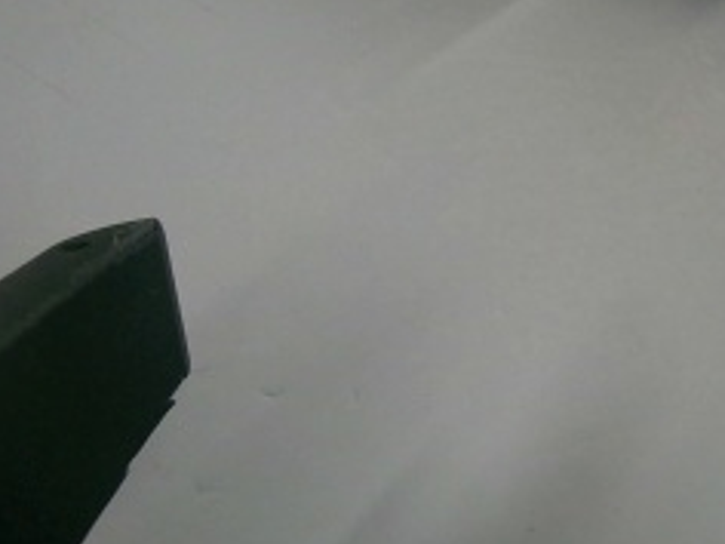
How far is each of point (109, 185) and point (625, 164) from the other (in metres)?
0.152

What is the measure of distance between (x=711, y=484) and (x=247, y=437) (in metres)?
0.105

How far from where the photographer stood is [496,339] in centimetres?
16.5

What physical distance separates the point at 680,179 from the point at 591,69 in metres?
0.059

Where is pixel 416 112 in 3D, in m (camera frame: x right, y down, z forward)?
(0.018, -0.051, 0.216)

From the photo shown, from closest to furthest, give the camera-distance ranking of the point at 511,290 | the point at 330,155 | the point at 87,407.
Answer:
1. the point at 87,407
2. the point at 511,290
3. the point at 330,155

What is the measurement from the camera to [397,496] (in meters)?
0.140

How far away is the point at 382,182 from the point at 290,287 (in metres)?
0.045

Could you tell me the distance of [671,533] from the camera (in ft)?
0.445

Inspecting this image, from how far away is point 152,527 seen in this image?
0.136 metres

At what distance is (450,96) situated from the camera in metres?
0.222

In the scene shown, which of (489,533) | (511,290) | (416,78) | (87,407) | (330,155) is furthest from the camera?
(416,78)

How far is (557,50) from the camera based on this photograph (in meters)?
0.243

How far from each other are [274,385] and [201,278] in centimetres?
3.6

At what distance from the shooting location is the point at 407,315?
0.552ft

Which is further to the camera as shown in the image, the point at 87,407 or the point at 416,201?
the point at 416,201

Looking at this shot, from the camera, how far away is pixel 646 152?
0.211 meters

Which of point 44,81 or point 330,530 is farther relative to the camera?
point 44,81

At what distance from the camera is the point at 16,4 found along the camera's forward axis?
0.235 metres

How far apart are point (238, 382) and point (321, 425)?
21 mm

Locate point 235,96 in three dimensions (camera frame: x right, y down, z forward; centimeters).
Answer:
(-3.8, -5.4, 21.5)

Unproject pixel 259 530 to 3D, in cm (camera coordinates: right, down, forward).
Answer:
(-2.0, 5.1, 13.6)

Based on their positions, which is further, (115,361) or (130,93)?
(130,93)
